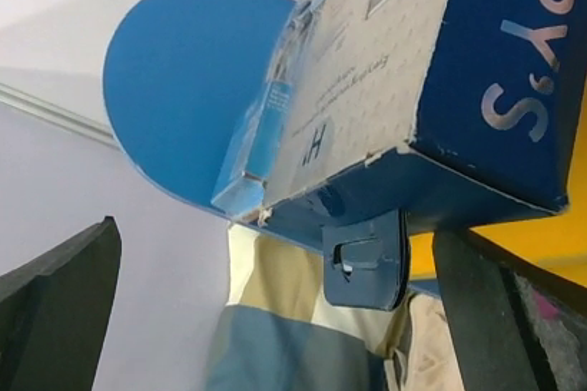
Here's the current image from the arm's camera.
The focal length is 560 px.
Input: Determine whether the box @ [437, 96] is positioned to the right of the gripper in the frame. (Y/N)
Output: Y
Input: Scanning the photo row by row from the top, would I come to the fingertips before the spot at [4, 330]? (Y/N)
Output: Y
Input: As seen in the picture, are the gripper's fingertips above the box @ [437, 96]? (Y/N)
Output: N
